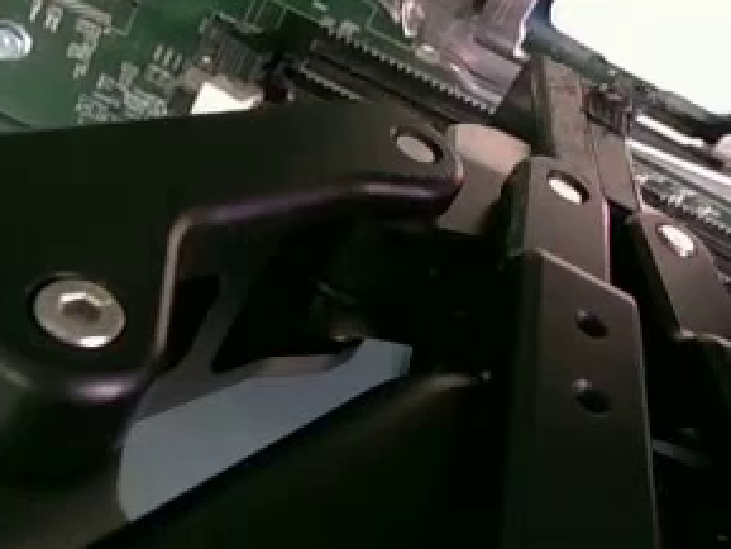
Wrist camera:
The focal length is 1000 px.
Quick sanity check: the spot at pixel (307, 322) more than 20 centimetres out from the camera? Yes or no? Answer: no
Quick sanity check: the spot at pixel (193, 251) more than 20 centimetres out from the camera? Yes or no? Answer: no
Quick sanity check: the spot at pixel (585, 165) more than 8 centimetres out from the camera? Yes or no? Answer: yes
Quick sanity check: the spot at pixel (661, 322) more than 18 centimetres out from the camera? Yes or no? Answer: no
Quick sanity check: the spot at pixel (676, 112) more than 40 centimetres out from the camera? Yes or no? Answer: no
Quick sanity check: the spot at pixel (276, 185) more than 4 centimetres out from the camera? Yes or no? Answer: yes
